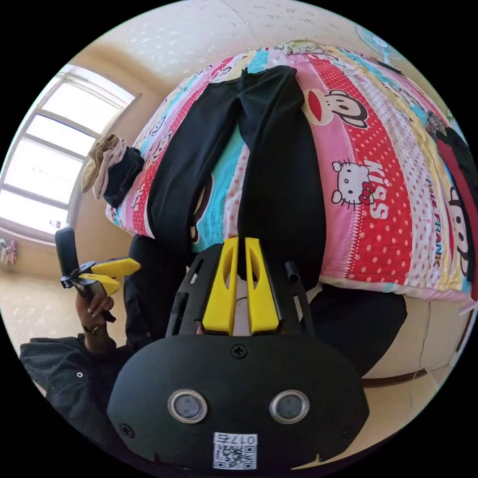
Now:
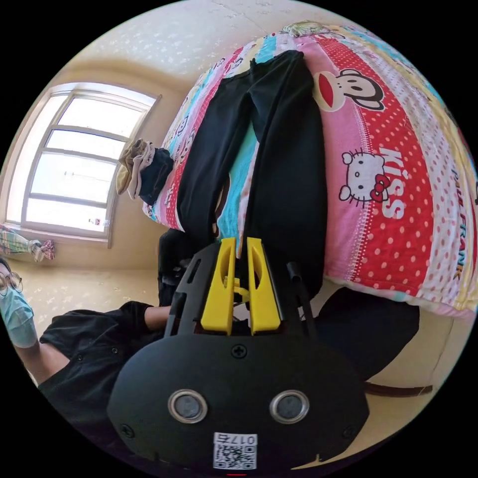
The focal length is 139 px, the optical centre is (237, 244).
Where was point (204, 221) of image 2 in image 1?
[181, 225]
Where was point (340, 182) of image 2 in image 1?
[332, 187]
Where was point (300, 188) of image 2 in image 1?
[296, 190]
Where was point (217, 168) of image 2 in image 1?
[198, 167]
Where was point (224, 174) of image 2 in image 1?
[206, 174]
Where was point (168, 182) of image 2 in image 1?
[136, 183]
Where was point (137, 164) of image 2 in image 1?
[107, 160]
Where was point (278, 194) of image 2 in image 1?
[272, 195]
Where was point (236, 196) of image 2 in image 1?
[221, 198]
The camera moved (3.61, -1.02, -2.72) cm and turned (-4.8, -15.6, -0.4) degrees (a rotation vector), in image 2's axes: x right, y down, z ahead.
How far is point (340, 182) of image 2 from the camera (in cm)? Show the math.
Same point in image 1: (332, 187)
Lens distortion: too large to triangulate
Estimated depth ≈ 13.3 cm
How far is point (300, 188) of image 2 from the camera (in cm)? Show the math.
Same point in image 1: (296, 190)
Lens distortion: too large to triangulate
Estimated depth ≈ 15.6 cm
